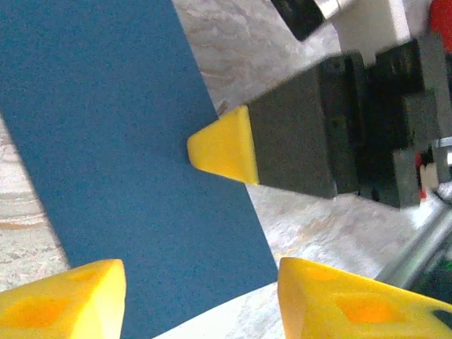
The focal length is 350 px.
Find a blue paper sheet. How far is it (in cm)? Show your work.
Location: (77, 38)
Endpoints: (28, 170), (207, 92)
Size in the image = sqrt((207 - 28)**2 + (170 - 92)**2) = 195 px
Physical size ~ 9.8 cm
Depth = focal length * physical size / size in the image = 350 * 9.8 / 195 = 17.6 cm
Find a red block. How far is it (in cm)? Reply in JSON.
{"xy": [448, 7], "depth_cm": 42.0}
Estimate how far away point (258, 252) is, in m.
0.193
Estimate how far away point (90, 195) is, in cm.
16.7
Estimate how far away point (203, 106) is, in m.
0.188
